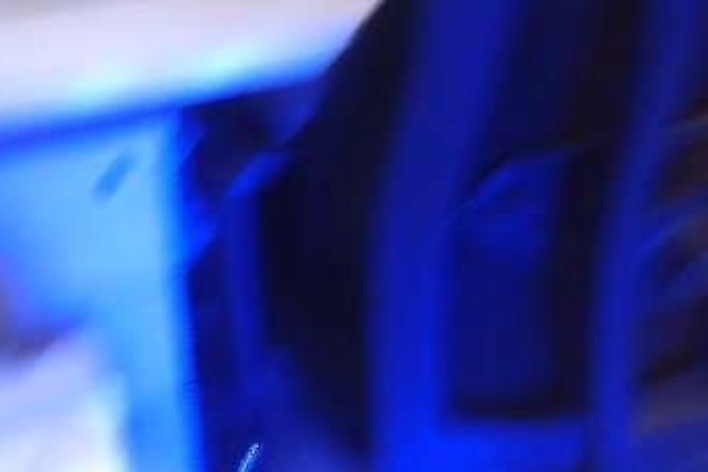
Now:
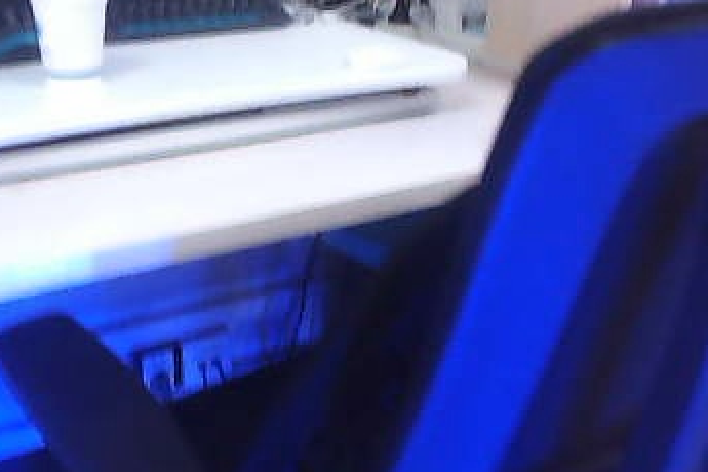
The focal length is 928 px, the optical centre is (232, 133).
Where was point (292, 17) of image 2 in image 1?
out of view
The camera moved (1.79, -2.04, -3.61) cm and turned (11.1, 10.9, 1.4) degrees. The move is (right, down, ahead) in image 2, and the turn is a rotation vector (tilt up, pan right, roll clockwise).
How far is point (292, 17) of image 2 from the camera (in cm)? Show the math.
Match in image 1: out of view, so can't triangulate
Depth by eye ≈ 121.0 cm
